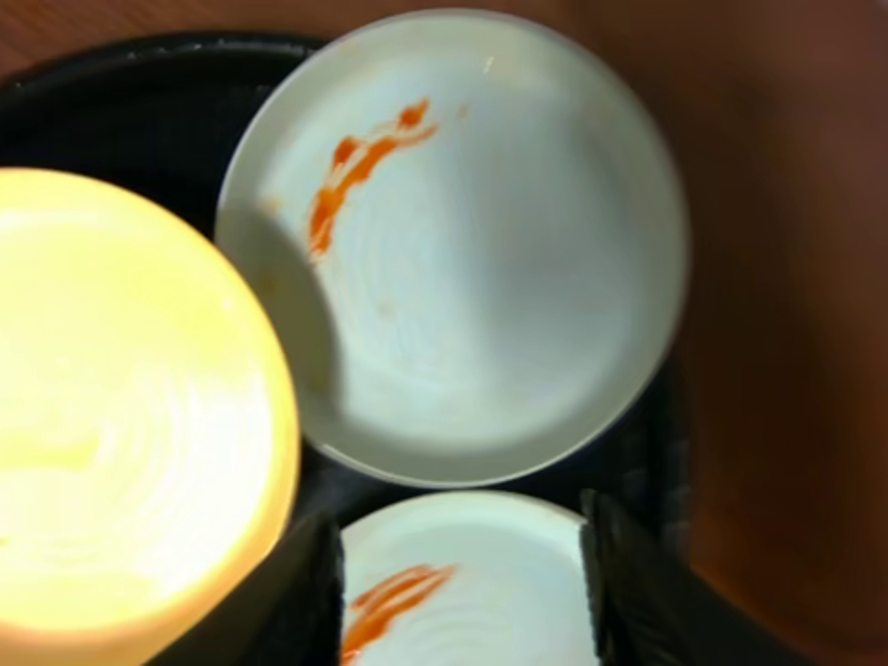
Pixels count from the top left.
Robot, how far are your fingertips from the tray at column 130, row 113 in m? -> 0.232 meters.
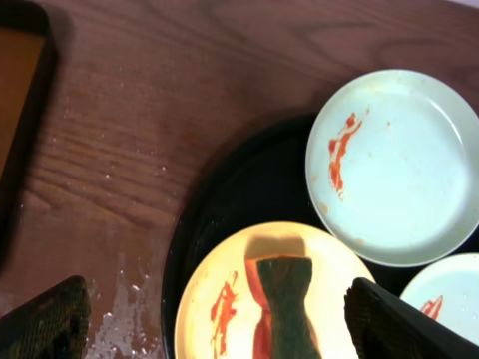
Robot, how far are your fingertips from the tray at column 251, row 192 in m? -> 0.221 meters.
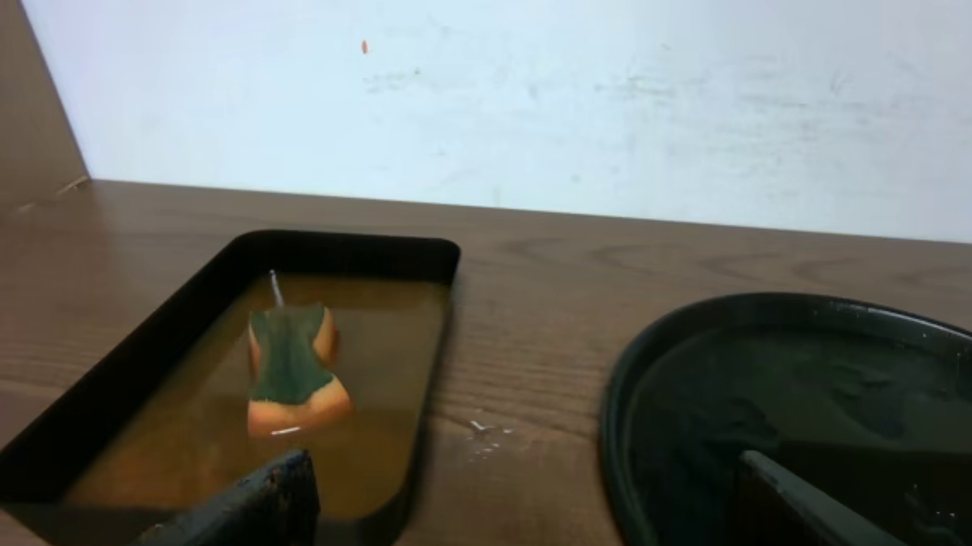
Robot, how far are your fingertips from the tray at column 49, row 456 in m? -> 0.288 meters.
